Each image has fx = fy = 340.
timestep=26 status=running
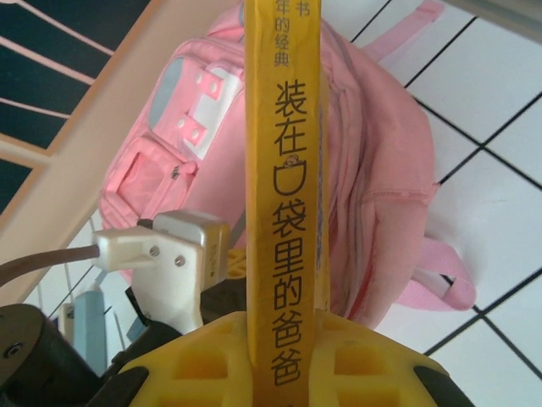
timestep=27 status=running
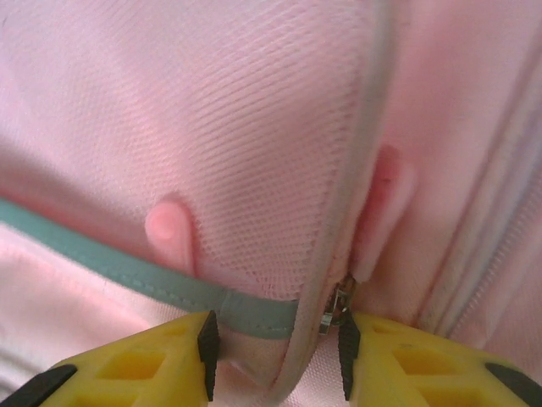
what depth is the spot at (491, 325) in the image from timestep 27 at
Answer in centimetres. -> Looks like 8.4 centimetres.
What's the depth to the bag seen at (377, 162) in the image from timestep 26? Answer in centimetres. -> Approximately 27.5 centimetres.
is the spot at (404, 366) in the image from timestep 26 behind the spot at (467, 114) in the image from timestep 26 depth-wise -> Nope
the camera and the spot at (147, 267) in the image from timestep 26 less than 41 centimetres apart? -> Yep
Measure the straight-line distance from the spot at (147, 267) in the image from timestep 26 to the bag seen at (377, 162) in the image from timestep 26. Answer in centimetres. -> That's roughly 19.3 centimetres.
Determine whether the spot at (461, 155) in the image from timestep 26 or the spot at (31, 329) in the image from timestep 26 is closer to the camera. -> The spot at (31, 329) in the image from timestep 26, I think.
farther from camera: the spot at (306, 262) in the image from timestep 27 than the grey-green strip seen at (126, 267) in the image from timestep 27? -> Nope
